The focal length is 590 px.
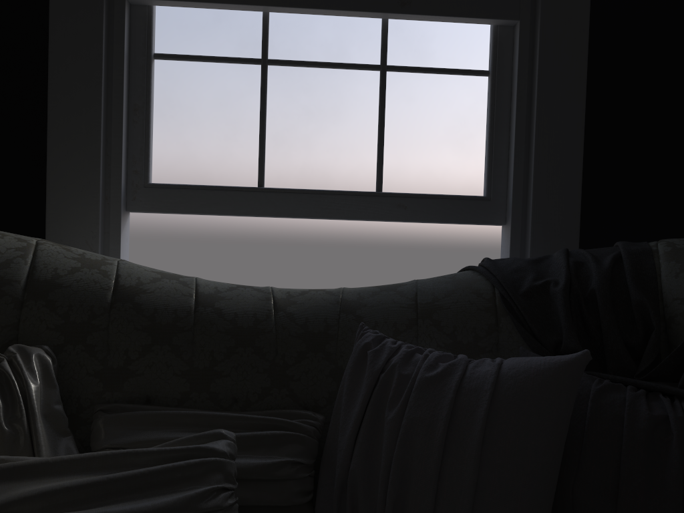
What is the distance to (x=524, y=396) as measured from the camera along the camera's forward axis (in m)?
1.17

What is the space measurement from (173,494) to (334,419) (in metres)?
0.42

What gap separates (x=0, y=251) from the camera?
148cm

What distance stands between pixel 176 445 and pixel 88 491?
21cm

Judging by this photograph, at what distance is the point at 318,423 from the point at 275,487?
7.3 inches

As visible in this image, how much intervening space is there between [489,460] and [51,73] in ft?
5.96

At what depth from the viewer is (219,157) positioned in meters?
2.12

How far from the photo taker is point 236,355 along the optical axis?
4.89 feet

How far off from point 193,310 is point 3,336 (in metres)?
0.44

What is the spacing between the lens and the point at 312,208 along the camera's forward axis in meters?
2.12

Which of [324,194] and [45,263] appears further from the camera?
[324,194]

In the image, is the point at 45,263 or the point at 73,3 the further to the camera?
the point at 73,3

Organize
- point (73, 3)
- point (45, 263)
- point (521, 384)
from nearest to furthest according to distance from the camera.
point (521, 384) → point (45, 263) → point (73, 3)

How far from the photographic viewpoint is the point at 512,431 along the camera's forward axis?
3.76ft

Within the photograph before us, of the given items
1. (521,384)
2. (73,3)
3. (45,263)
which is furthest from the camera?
(73,3)

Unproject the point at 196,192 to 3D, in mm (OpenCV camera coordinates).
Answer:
(-516, -270, 2095)

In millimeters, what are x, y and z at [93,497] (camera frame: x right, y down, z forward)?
(-436, 402, 1041)

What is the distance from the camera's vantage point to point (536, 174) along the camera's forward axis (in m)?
2.08

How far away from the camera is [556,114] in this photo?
208cm

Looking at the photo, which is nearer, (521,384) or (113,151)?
(521,384)

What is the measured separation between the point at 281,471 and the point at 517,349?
25.7 inches

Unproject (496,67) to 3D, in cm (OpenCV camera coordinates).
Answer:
(56, -73, 214)

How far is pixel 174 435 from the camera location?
4.31ft
